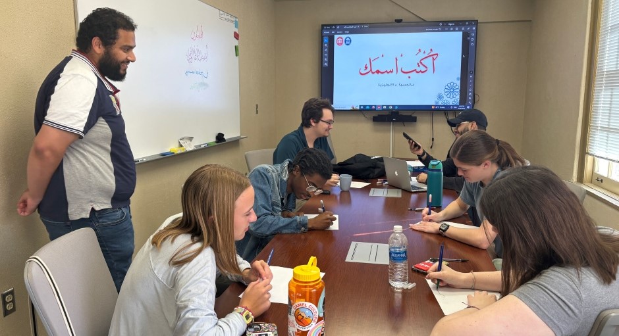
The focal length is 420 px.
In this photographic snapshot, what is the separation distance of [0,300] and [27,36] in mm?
1188

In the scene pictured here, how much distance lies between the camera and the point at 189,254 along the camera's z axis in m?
1.08

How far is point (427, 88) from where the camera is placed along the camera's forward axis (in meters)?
5.09

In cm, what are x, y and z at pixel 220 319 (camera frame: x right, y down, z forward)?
(-23, 39, 110)

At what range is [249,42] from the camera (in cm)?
460

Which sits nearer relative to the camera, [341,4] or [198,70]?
[198,70]

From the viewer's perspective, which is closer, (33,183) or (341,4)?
(33,183)

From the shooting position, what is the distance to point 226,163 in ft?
13.6

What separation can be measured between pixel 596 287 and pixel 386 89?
4458 millimetres

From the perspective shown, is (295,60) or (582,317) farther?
(295,60)

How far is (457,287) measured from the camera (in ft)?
4.47

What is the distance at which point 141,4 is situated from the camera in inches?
107

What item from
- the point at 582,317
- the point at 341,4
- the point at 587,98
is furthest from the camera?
the point at 341,4

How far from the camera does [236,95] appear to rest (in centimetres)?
422

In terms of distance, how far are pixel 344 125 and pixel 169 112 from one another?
2800 millimetres

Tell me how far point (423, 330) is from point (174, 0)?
2878 millimetres

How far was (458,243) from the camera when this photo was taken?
1.81 m

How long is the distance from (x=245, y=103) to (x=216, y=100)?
0.73 metres

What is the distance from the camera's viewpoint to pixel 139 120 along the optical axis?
9.02ft

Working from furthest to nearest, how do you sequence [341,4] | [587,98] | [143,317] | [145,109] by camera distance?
[341,4] > [587,98] > [145,109] > [143,317]

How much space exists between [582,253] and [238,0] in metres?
4.03

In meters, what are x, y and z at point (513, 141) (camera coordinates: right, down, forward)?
(2.49, -0.32, 5.17)

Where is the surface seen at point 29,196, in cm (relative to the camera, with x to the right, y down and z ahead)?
(-115, 12, 174)
